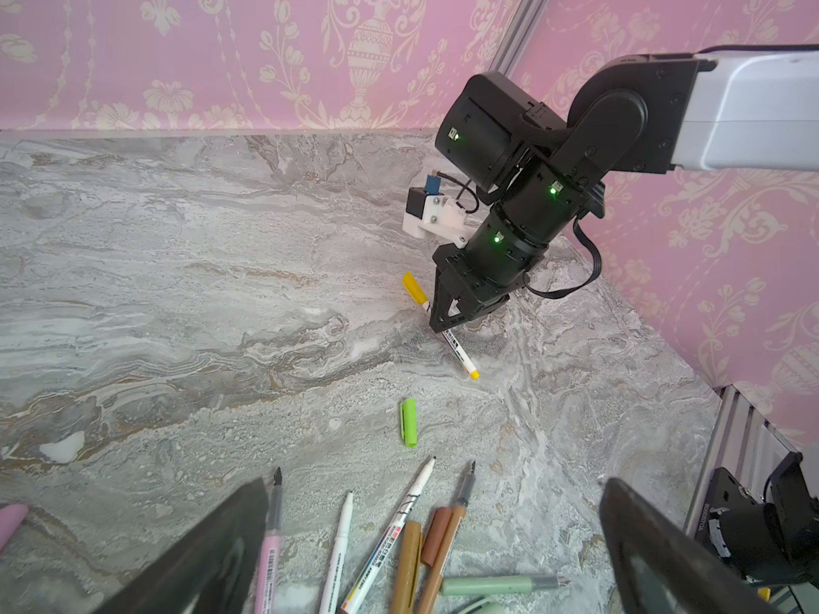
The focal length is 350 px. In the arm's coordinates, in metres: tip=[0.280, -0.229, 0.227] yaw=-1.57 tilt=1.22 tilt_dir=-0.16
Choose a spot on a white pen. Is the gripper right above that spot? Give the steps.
White pen: pixel (332, 585)
Spot straight below the gripper: (309, 577)
Error right in the picture ≈ 0.015 m
Error up in the picture ≈ -0.004 m
Picture right, in the arm's axes = (cos(yaw), sin(yaw)) = (cos(-1.57), sin(-1.57)) = (0.001, -1.000)
Picture up, in the arm's axes = (-sin(yaw), cos(yaw)) = (1.000, 0.001)
Move = error right · picture right + error up · picture up = 0.015 · (0.001, -1.000) + (-0.004) · (1.000, 0.001) = (-0.004, -0.015) m
Target = tip + move = (0.280, -0.229) + (-0.004, -0.015) = (0.276, -0.244) m
Distance to move = √((-0.004)² + (-0.015)²) = 0.016 m
Lined up (within 0.02 m)? 0.016 < 0.02, so yes
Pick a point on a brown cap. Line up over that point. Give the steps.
Brown cap: pixel (442, 514)
Spot straight below the gripper: (309, 577)
Error right in the picture ≈ 0.099 m
Error up in the picture ≈ 0.041 m
Picture right, in the arm's axes = (cos(yaw), sin(yaw)) = (cos(-1.57), sin(-1.57)) = (0.001, -1.000)
Picture up, in the arm's axes = (-sin(yaw), cos(yaw)) = (1.000, 0.001)
Move = error right · picture right + error up · picture up = 0.099 · (0.001, -1.000) + 0.041 · (1.000, 0.001) = (0.041, -0.099) m
Target = tip + move = (0.280, -0.229) + (0.041, -0.099) = (0.321, -0.328) m
Distance to move = √(0.041² + (-0.099)²) = 0.107 m
Lined up before the move (within 0.02 m)? 0.107 ≥ 0.02, so no
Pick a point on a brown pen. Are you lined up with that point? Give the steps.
Brown pen: pixel (435, 578)
Spot straight below the gripper: (309, 577)
Error right in the picture ≈ 0.092 m
Error up in the picture ≈ 0.000 m
Picture right, in the arm's axes = (cos(yaw), sin(yaw)) = (cos(-1.57), sin(-1.57)) = (0.001, -1.000)
Picture up, in the arm's axes = (-sin(yaw), cos(yaw)) = (1.000, 0.001)
Move = error right · picture right + error up · picture up = 0.092 · (0.001, -1.000) + 0.000 · (1.000, 0.001) = (0.000, -0.092) m
Target = tip + move = (0.280, -0.229) + (0.000, -0.092) = (0.280, -0.321) m
Distance to move = √(0.000² + (-0.092)²) = 0.092 m
Lined up (within 0.02 m)? 0.092 ≥ 0.02, so no
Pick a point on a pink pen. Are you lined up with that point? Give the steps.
Pink pen: pixel (268, 591)
Spot straight below the gripper: (309, 577)
Error right in the picture ≈ -0.026 m
Error up in the picture ≈ -0.008 m
Picture right, in the arm's axes = (cos(yaw), sin(yaw)) = (cos(-1.57), sin(-1.57)) = (0.001, -1.000)
Picture up, in the arm's axes = (-sin(yaw), cos(yaw)) = (1.000, 0.001)
Move = error right · picture right + error up · picture up = -0.026 · (0.001, -1.000) + (-0.008) · (1.000, 0.001) = (-0.008, 0.026) m
Target = tip + move = (0.280, -0.229) + (-0.008, 0.026) = (0.272, -0.203) m
Distance to move = √((-0.008)² + 0.026²) = 0.027 m
Lined up (within 0.02 m)? 0.027 ≥ 0.02, so no
